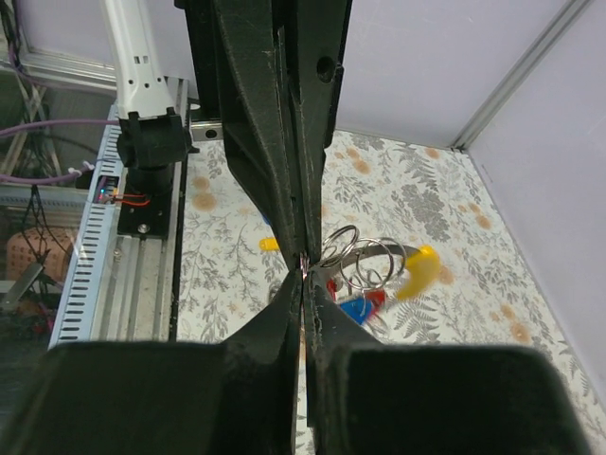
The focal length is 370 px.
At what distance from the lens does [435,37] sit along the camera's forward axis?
767mm

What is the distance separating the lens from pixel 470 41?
0.79m

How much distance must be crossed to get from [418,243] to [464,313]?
152 millimetres

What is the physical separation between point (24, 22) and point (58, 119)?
0.17 metres

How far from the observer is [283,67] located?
14.9 centimetres

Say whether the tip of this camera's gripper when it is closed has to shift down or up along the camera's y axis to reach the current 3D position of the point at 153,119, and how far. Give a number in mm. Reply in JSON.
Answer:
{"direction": "up", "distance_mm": 162}

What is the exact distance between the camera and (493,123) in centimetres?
93.4

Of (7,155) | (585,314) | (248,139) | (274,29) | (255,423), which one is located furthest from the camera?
(585,314)

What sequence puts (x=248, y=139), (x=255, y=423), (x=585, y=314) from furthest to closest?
1. (x=585, y=314)
2. (x=248, y=139)
3. (x=255, y=423)

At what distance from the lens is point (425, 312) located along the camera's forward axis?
0.63 meters

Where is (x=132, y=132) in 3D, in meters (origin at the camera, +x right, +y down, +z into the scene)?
(-0.219, -0.125, 0.464)

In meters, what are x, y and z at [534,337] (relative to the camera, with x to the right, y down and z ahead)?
(0.420, 0.195, 0.676)

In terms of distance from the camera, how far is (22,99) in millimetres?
669

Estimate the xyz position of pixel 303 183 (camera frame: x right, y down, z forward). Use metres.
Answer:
(-0.001, -0.020, 0.151)

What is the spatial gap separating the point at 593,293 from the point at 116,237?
82.5cm

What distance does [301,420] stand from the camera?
8.8 centimetres

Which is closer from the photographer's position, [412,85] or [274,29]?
[274,29]

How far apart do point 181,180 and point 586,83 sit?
0.79m

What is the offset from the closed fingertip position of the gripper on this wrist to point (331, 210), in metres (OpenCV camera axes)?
(0.048, -0.057, 0.544)

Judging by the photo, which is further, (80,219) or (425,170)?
(425,170)

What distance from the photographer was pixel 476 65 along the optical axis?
837 mm

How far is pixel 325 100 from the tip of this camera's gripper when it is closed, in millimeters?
73

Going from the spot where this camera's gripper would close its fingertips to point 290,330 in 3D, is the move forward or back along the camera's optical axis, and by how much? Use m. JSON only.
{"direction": "back", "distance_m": 0.062}

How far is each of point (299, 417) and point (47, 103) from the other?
2.652 feet

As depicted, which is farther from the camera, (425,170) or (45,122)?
(425,170)

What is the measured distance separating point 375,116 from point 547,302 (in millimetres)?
563

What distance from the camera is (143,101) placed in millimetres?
460
